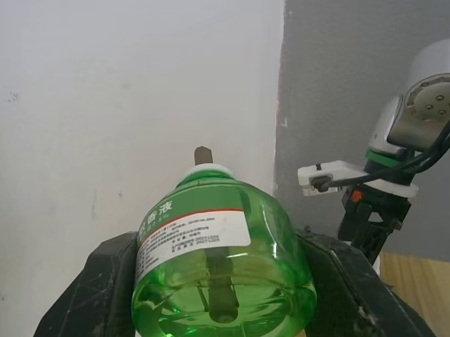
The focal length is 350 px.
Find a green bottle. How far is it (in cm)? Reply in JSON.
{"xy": [224, 292], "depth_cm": 7.3}
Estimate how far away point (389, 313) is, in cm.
6.1
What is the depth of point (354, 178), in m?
0.298
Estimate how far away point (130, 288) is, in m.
0.080
